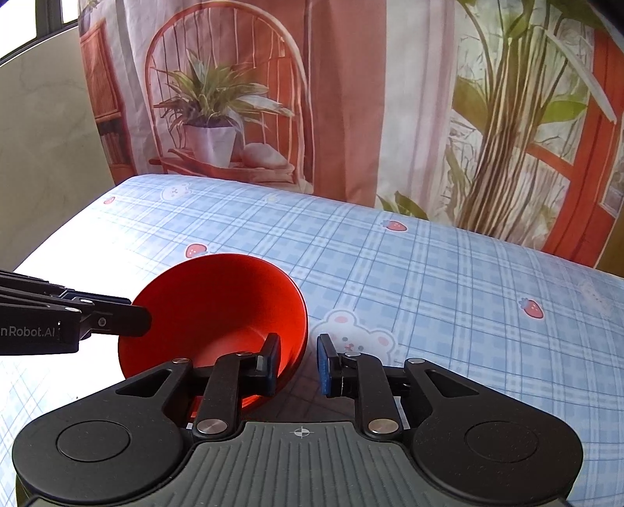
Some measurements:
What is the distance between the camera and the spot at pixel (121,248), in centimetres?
Maybe 32.3 centimetres.
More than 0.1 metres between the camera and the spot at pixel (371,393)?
No.
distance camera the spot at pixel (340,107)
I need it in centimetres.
It's roughly 38.5 centimetres from the lens.
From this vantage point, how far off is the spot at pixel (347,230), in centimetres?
Estimated at 33.1 centimetres.
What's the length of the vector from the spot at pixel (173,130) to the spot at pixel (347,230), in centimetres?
Estimated: 49.7 centimetres.
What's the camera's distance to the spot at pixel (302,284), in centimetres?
About 26.9 centimetres from the camera.
